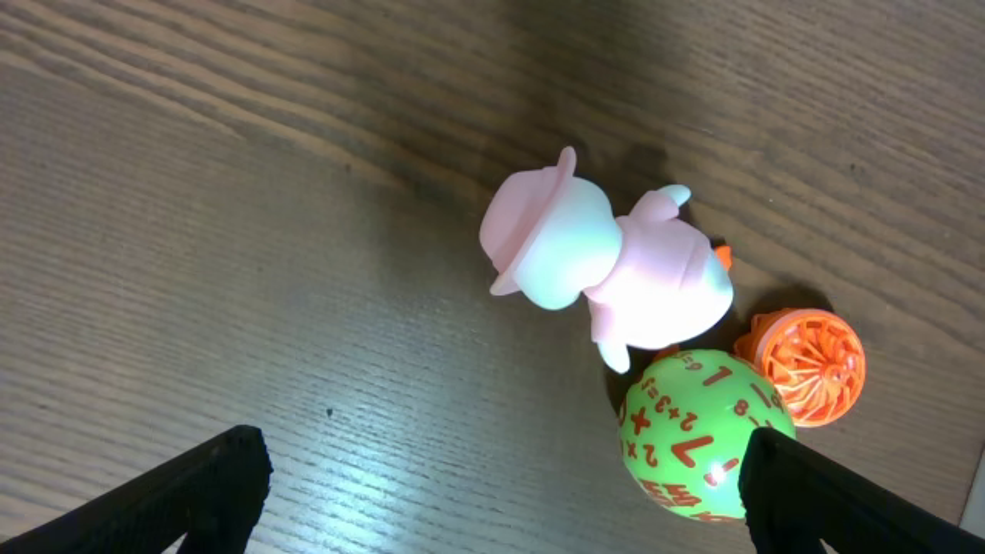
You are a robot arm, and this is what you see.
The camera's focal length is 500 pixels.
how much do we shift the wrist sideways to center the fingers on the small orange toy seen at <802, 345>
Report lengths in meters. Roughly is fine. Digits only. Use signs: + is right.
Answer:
0.13
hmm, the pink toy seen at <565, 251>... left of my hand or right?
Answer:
right
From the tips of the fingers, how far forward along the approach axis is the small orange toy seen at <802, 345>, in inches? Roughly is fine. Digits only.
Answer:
4
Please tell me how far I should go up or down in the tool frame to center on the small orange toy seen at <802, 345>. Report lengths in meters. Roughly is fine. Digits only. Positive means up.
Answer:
-0.05
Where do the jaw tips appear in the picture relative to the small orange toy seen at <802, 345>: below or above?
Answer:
below
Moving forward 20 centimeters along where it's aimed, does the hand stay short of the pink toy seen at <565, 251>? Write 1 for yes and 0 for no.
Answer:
0
